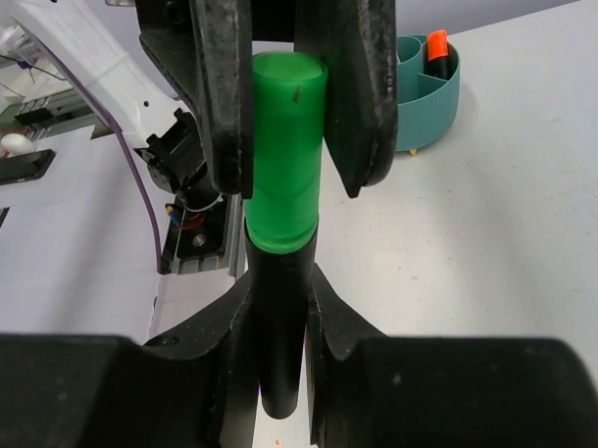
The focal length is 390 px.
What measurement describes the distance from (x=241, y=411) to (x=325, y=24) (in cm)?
7.7

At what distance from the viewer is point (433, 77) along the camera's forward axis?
454 mm

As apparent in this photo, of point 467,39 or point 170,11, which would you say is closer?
point 170,11

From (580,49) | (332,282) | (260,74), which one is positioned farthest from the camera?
(580,49)

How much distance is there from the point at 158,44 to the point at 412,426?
0.368 feet

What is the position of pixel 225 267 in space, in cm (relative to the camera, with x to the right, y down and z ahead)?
(-9.5, 5.7, 50.4)

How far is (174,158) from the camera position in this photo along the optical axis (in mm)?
461

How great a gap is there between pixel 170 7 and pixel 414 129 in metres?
0.413

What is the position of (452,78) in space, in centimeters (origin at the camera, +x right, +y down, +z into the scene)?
(18.0, -17.0, 44.6)

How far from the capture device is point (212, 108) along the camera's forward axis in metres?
0.055

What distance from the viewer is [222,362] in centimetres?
6.3

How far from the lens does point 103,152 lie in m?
0.760

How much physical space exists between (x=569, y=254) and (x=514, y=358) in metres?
0.433

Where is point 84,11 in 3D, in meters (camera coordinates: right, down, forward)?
(-0.213, -0.211, 0.381)

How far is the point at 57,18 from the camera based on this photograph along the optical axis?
0.365 meters

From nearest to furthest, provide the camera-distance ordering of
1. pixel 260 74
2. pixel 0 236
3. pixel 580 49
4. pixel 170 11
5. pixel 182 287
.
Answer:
pixel 260 74 → pixel 170 11 → pixel 182 287 → pixel 580 49 → pixel 0 236

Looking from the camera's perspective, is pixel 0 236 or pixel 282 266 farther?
pixel 0 236

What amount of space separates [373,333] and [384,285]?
354 millimetres

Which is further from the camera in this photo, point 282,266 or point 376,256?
point 376,256

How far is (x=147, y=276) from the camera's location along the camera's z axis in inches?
21.18

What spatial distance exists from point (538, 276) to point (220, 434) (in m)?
0.401

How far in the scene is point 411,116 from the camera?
0.457m

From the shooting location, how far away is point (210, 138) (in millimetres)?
57
